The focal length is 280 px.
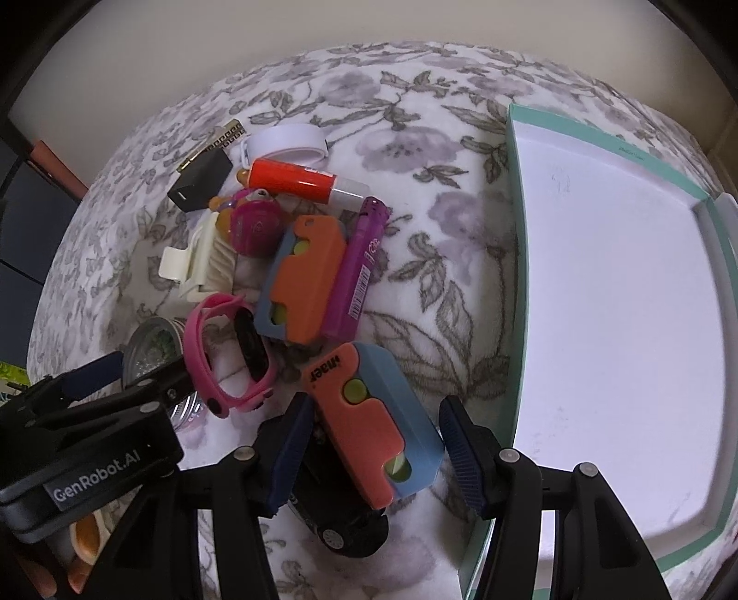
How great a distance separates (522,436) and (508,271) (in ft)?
0.282

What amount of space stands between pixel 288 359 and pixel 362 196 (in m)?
0.102

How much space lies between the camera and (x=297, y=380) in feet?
0.467

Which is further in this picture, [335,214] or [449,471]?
[335,214]

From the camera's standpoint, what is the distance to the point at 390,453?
0.101 meters

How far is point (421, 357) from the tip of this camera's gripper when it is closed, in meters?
0.031

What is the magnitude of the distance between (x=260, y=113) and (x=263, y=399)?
30.4cm

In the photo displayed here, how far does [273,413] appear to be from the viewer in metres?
0.139

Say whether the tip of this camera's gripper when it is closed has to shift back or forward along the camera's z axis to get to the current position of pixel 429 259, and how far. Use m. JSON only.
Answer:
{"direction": "forward", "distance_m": 0.020}

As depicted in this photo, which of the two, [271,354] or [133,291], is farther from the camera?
[133,291]

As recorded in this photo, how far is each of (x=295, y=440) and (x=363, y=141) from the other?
208 mm

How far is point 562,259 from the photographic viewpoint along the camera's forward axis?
0.133 metres

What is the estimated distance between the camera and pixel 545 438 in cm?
11.0

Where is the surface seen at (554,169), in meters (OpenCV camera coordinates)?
(0.129, -0.112, 0.151)

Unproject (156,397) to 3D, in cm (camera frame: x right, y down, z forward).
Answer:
(-8.3, 2.7, 8.2)

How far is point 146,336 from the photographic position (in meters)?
0.136

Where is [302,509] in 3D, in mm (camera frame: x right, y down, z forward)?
(-30, 77, 98)

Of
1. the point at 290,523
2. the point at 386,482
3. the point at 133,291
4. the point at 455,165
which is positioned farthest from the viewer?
the point at 133,291

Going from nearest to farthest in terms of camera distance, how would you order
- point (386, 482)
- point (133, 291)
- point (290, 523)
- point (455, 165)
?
point (386, 482) < point (290, 523) < point (455, 165) < point (133, 291)

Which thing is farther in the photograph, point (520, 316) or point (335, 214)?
point (335, 214)

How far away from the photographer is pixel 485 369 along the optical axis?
12.8 centimetres

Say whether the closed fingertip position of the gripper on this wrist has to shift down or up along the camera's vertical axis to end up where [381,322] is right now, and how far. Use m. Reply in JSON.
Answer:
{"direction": "up", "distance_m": 0.038}

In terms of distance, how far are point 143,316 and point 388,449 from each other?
0.716ft

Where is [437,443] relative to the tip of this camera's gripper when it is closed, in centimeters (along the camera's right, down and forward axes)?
(2.5, 1.1, -2.3)

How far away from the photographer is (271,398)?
5.58 inches

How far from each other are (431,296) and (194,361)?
0.118 meters

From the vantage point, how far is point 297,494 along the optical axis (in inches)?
3.95
